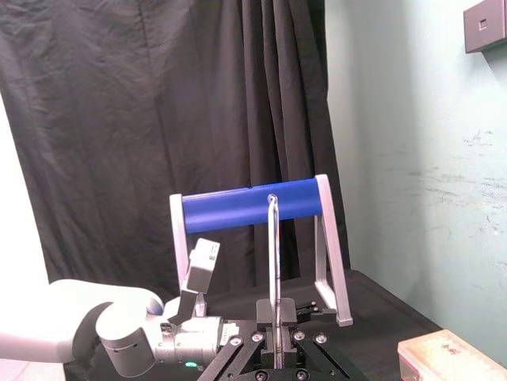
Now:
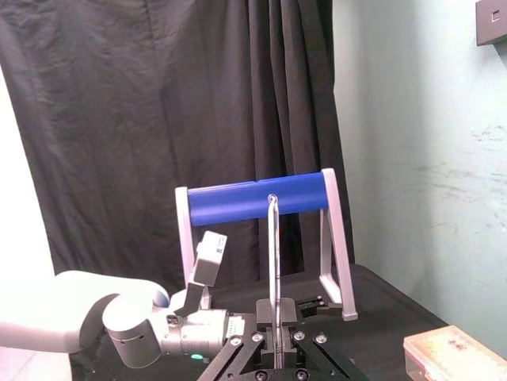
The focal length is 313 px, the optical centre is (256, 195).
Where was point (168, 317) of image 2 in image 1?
[162, 324]
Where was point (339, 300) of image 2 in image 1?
[334, 305]
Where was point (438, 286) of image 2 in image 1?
[433, 291]
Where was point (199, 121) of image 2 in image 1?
[194, 128]
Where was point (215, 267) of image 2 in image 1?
[208, 274]
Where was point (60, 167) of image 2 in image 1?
[55, 175]
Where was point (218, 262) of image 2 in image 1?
[211, 269]
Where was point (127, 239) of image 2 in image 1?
[122, 246]
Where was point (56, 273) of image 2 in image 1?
[50, 281]
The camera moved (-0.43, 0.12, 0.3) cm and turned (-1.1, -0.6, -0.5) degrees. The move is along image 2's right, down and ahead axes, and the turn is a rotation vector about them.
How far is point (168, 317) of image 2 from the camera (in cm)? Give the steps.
Match in image 1: (162, 324)
Lens distortion: small
Corrected for the turn = (162, 324) rotated by (1.1, 0.6, 0.5) degrees = (165, 316)
Parallax in x = 165 − 168 = -3 px, too small to triangulate
Depth by eye ≈ 36.4 cm
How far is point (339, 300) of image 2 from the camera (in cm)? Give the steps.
Match in image 1: (334, 305)
Lens distortion: small
Corrected for the turn = (334, 305) rotated by (1.1, 0.6, 0.5) degrees = (336, 299)
Parallax in x = 336 − 339 = -3 px, too small to triangulate
Depth by eye ≈ 61.7 cm
